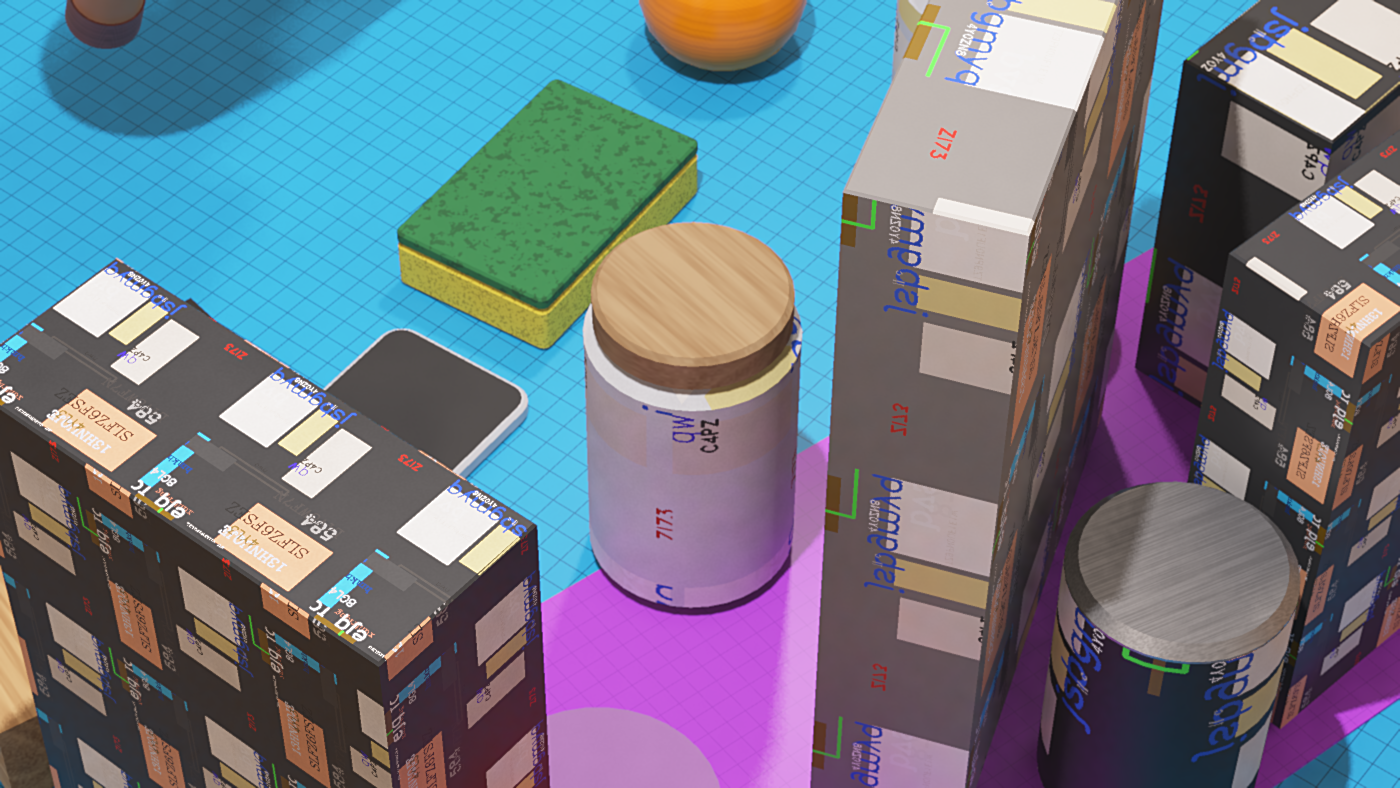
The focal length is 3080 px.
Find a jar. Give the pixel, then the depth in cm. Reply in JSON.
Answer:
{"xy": [692, 413], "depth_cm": 101.4}

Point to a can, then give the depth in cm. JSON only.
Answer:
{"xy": [1166, 642], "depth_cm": 94.5}

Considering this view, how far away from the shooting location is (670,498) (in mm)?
1046

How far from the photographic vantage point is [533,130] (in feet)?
4.027

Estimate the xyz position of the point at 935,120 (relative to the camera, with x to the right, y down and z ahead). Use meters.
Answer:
(0.065, -0.076, 0.854)

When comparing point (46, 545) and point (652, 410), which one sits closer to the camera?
point (46, 545)

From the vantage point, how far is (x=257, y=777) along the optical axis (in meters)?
0.881

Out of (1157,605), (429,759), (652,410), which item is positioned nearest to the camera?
(429,759)

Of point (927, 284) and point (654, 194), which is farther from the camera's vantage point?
point (654, 194)

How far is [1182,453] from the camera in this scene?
114.7cm

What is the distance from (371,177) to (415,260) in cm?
7.2

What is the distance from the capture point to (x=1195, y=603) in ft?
3.135

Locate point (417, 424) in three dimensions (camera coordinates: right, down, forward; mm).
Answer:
(-105, 11, 1145)

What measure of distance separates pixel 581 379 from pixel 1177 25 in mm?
326

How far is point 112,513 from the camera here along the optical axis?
83.9 cm

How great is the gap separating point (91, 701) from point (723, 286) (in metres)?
0.249

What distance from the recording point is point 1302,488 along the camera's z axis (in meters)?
0.981

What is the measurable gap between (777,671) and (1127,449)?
169 mm

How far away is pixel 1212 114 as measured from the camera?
3.505 ft
